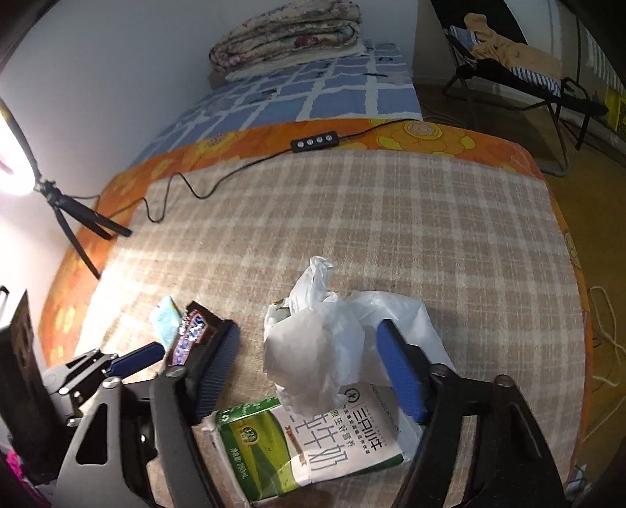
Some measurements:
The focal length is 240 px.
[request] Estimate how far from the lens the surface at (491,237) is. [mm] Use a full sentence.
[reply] From where the picture was taken, the surface at (491,237) is about 182 mm away.
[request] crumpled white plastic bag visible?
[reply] Yes
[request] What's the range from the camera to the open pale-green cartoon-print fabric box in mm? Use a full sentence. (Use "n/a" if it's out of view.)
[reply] n/a
